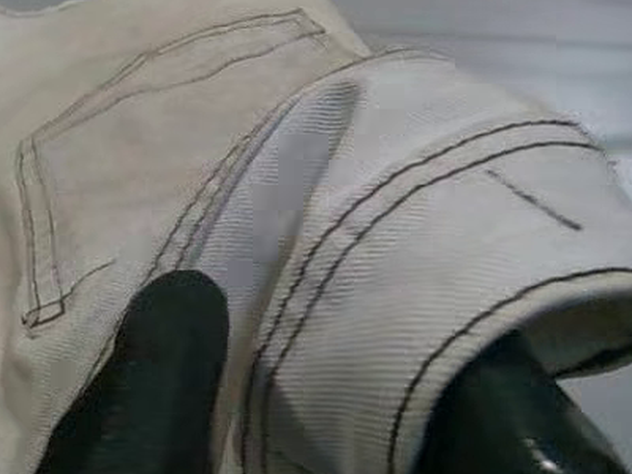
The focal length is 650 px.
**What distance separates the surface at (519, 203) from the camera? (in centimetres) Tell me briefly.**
8.8 centimetres from the camera.

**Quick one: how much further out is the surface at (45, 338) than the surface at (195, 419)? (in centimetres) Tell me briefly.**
Around 6.6 centimetres, I think.

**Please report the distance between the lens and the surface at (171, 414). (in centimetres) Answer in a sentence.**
I'd say 6.4 centimetres.

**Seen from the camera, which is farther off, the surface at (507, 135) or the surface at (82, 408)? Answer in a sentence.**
The surface at (507, 135) sits farther back.

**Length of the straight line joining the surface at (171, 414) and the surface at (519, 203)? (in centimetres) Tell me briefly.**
Roughly 5.3 centimetres.

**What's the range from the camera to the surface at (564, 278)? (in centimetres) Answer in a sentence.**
Its depth is about 7.3 centimetres.

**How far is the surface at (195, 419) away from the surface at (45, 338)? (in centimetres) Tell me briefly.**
Looks like 8.1 centimetres.

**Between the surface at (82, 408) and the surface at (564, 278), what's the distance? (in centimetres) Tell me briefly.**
approx 5.5 centimetres

